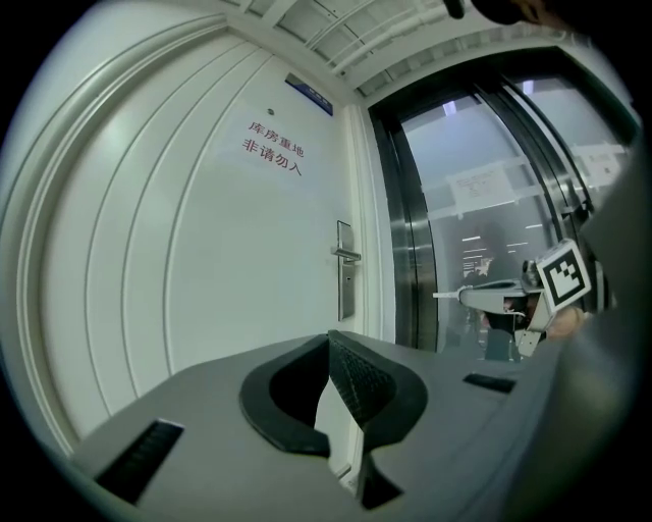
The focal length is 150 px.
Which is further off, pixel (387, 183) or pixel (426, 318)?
As for pixel (387, 183) and pixel (426, 318), the farther away is pixel (387, 183).
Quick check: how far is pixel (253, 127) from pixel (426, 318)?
Pixel (253, 127) and pixel (426, 318) are 108.7 cm apart.
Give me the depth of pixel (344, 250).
Pixel (344, 250) lies at roughly 42.3 cm from the camera.
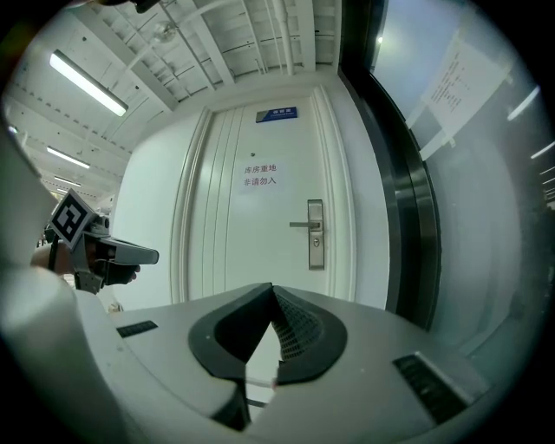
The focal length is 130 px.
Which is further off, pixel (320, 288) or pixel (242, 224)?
As for pixel (320, 288) and pixel (242, 224), the farther away is pixel (242, 224).
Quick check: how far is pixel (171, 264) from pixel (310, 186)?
Pixel (171, 264) and pixel (310, 186) are 95.3 cm apart.
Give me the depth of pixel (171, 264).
Pixel (171, 264) lies at roughly 66.3 cm from the camera.
